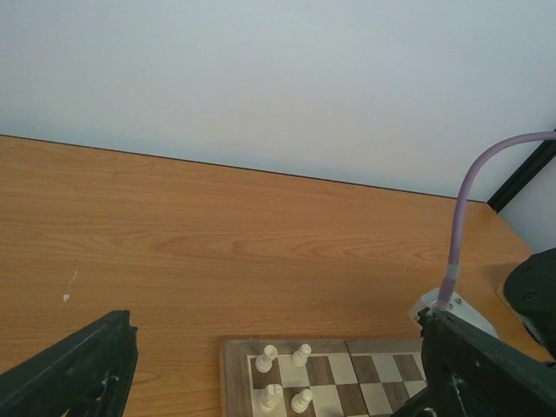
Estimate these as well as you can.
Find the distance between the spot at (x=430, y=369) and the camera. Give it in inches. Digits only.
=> 3.5
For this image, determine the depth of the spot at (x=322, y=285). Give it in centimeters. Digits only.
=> 48.7
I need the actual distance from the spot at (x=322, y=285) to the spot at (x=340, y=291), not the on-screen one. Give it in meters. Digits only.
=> 0.027
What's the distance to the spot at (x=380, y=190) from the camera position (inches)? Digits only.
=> 29.2
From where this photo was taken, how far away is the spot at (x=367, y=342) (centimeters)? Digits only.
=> 40.7
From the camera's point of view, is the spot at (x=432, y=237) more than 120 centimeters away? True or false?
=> False
